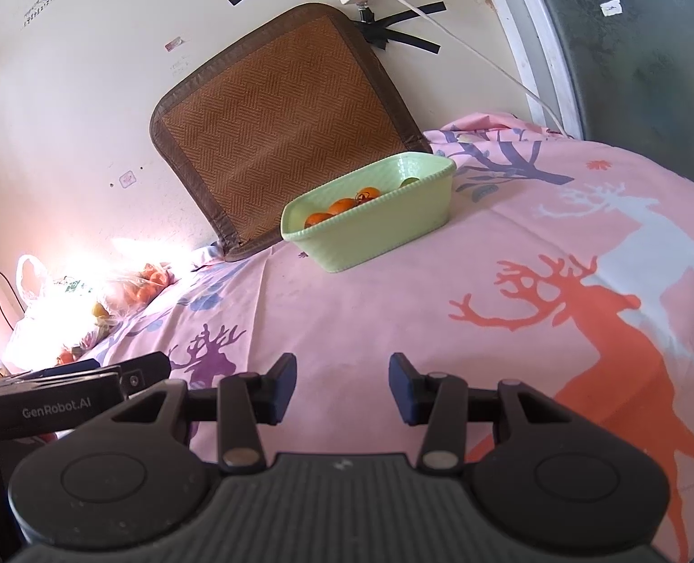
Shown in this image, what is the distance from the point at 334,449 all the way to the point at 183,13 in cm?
65.0

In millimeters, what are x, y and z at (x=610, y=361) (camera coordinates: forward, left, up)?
(127, -132, -40)

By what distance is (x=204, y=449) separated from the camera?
18.5cm

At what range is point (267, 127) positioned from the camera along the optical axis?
19.49 inches

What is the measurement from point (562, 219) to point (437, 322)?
0.145 metres

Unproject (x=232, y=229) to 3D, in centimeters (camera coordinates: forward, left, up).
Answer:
(56.9, 20.2, 9.2)

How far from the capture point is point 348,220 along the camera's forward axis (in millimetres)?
274

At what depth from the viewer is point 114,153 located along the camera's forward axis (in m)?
0.483

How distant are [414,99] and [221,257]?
0.431 meters

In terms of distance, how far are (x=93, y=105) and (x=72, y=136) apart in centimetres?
8.0

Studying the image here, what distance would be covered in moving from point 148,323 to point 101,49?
20.40 inches

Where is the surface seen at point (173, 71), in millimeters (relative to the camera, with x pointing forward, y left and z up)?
(436, 293, 358)

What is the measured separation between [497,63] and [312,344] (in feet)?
1.952

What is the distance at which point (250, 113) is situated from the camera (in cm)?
48.2

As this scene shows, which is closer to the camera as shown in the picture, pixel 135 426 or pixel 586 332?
pixel 135 426

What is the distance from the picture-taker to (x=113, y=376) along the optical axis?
125mm

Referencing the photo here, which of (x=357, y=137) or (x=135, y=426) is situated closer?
(x=135, y=426)

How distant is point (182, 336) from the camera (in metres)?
0.334

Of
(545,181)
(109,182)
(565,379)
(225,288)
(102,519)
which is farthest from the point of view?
(109,182)

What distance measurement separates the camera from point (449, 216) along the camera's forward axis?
314 millimetres

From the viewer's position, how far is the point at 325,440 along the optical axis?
0.166 m

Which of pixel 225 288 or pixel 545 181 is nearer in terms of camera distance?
pixel 545 181

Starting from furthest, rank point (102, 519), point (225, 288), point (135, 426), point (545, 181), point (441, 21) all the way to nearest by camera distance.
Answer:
point (441, 21) > point (225, 288) > point (545, 181) > point (135, 426) > point (102, 519)
